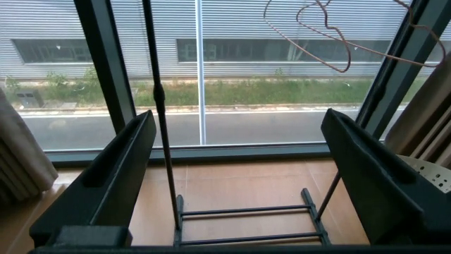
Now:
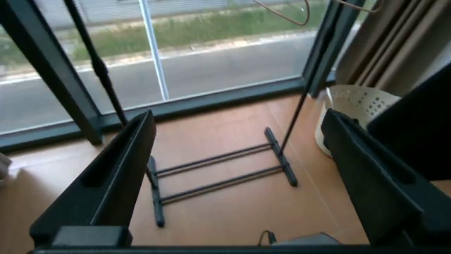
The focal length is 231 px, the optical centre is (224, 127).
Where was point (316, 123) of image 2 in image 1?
hidden
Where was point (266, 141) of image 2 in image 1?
[302, 203]
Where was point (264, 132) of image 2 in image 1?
[301, 193]
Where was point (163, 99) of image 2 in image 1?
[200, 144]
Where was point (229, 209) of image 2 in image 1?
out of view
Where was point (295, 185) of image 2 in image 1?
out of view
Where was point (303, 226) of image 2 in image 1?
out of view
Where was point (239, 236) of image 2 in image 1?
out of view
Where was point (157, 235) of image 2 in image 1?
out of view
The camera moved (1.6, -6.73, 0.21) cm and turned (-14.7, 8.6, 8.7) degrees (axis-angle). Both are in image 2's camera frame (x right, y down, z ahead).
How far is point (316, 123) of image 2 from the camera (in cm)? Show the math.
In image 1: hidden, so can't triangulate
Depth by eye: about 166.4 cm
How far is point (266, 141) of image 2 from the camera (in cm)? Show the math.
In image 1: (302, 203)
Lens distortion: small
Without the rotation = (302, 203) rotated by (14.7, -8.6, -8.7) degrees = (268, 131)
Disparity in y = 131 - 141 = -10 px
Pixels from centre = 131 - 127 = 4 px
Depth = (focal length * move down - pixels from centre * move ahead) / disparity = (231 * (-6.73) - 4 * 0.21) / (-10) = (-1554.63 - 0.84) / (-10) = -1555.47 / (-10) = 155.5 cm
